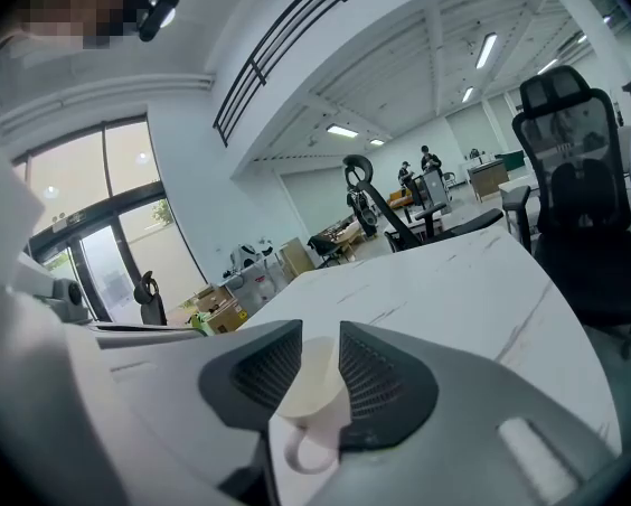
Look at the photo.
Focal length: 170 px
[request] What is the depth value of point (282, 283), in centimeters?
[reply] 293.9
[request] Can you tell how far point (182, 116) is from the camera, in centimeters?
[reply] 217.5
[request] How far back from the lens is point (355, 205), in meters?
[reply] 3.951
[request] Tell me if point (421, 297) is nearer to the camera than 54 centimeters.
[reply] Yes
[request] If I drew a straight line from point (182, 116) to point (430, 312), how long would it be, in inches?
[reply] 169.7
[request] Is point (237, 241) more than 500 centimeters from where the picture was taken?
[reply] No
